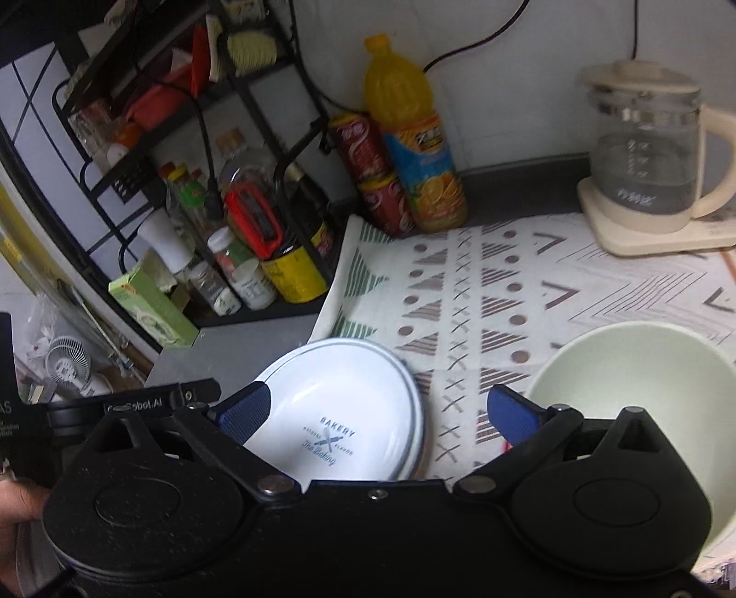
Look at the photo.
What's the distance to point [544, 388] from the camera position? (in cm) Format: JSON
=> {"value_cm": 17.2}
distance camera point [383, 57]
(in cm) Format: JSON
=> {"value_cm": 31.5}
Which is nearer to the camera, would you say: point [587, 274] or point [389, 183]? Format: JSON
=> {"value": "point [587, 274]"}
